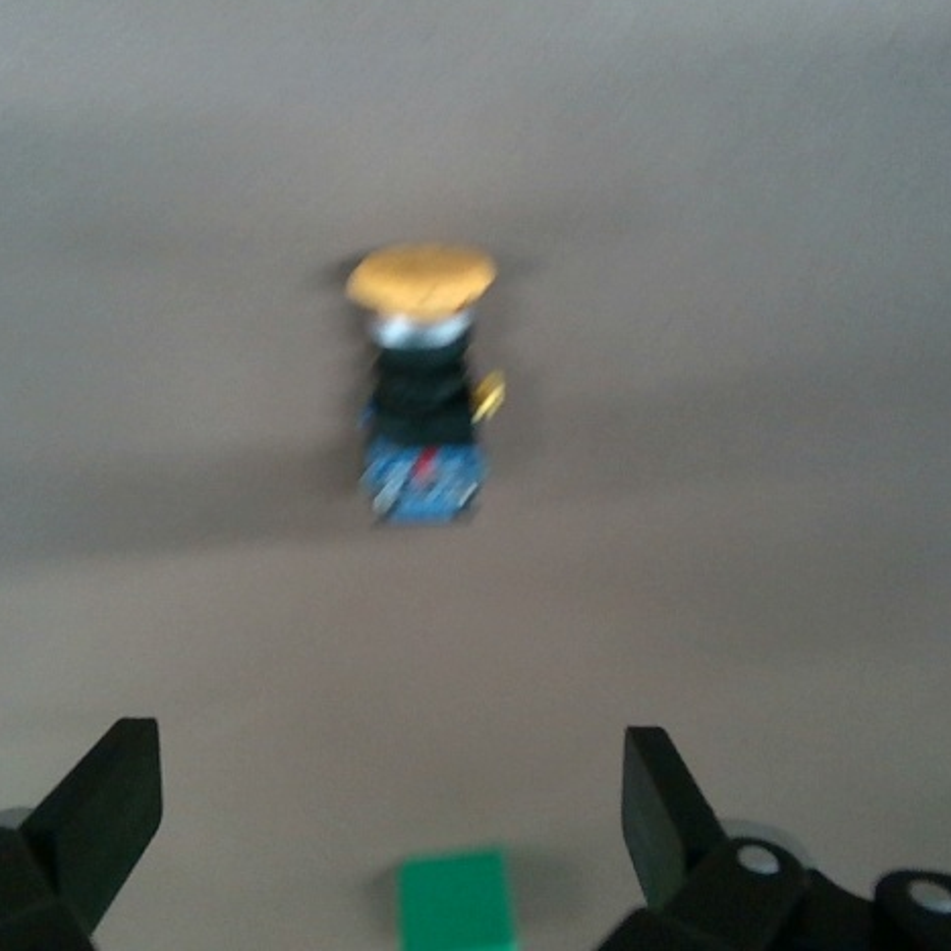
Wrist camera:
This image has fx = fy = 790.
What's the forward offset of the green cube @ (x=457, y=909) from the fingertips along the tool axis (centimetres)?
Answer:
16.7 centimetres.
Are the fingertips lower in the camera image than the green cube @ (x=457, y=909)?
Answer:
No.
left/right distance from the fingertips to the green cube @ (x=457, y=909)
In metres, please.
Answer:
Right by 0.017 metres.
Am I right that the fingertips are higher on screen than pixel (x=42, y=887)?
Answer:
Yes.
